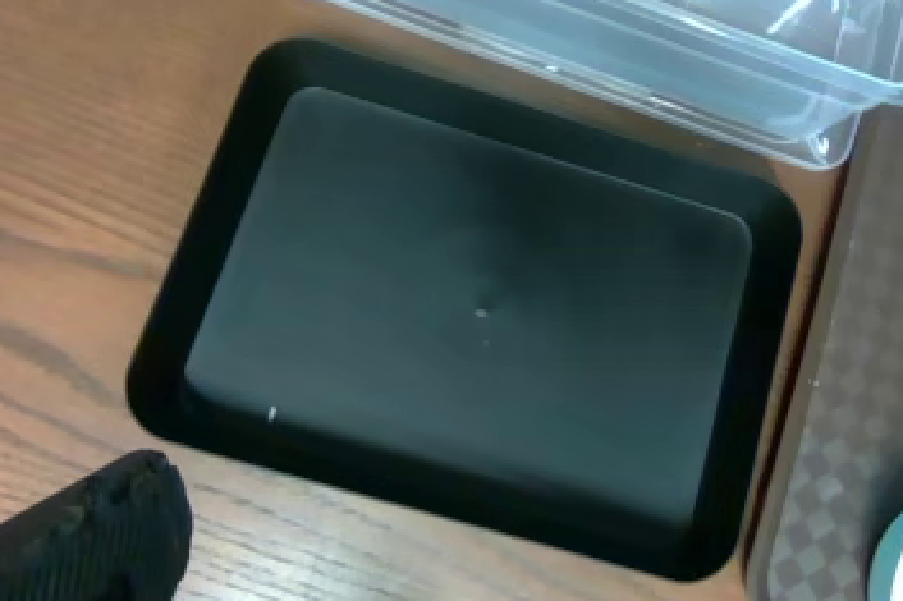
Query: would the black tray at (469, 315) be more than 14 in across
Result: No
